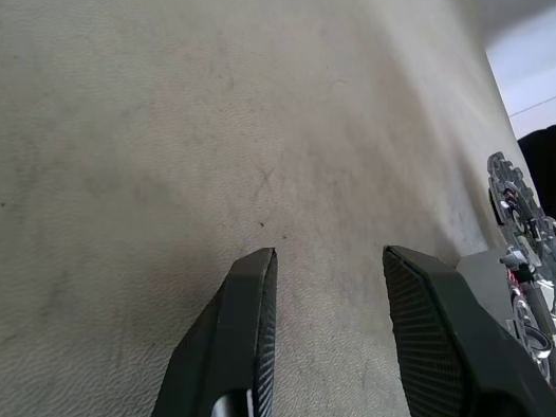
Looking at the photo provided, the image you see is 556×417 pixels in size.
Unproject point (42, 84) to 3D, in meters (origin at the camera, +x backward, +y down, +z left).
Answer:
(-0.090, -0.027, 0.050)

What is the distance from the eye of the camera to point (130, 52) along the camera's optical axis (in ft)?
0.36

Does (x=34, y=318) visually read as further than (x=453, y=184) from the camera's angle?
No

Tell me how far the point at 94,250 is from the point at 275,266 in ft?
0.14

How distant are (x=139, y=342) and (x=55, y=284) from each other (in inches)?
0.78

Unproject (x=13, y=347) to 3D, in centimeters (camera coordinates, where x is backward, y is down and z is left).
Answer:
(-7.0, 2.4, 4.5)

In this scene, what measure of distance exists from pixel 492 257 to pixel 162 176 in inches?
7.17

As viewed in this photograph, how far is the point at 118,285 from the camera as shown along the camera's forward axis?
86mm

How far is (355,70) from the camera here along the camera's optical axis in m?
0.22

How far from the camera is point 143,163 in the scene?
0.10 metres

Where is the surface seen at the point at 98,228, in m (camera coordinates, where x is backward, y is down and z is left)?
(-0.087, 0.004, 0.037)

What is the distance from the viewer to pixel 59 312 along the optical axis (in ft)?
0.25

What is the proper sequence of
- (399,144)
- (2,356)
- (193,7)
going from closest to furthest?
(2,356), (193,7), (399,144)

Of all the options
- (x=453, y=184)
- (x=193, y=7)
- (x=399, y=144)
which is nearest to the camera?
(x=193, y=7)

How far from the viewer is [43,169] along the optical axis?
84 mm

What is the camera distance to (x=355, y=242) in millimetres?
159

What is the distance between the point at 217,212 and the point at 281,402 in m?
0.05

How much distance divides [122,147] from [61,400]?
0.180 feet

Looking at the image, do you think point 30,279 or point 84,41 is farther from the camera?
point 84,41

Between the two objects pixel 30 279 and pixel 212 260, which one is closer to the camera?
pixel 30 279

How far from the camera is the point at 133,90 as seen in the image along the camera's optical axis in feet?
0.35

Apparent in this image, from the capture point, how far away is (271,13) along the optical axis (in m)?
0.17
